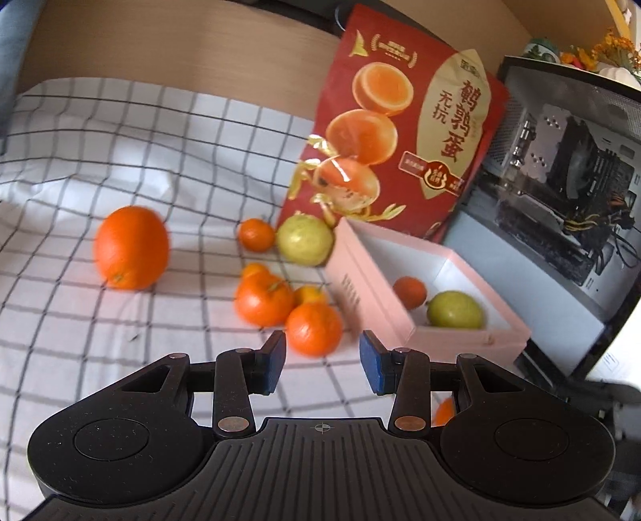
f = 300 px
Input: Imagine a barrier running down the right edge of the frame. Which would be nearer to it sideways, the large orange at 132,239 or the yellow-green fruit at 303,239?
Output: The yellow-green fruit
Input: If the camera may only move in a straight line, which of the yellow-green fruit at 303,239 or the large orange at 132,239 is the shorter trip to bump?
Output: The large orange
Input: If each had a box made to fit it snugly and you swapped their boxes, which would not fit in its new box, the large orange at 132,239 or the tall red snack bag at 410,111?
Output: The tall red snack bag
Input: As a shutter curtain closes across the frame starting from the right, which is hidden last, the large orange at 132,239 or the yellow-green fruit at 303,239?
Output: The large orange
Input: If each were laid down on its own shelf, which would need the shorter shelf, the tall red snack bag at 410,111 or the yellow-green fruit at 303,239?
Output: The yellow-green fruit
Input: If a cord tied at the lens exactly reached the yellow-green fruit at 303,239, would it be too short for the large orange at 132,239?
Output: No
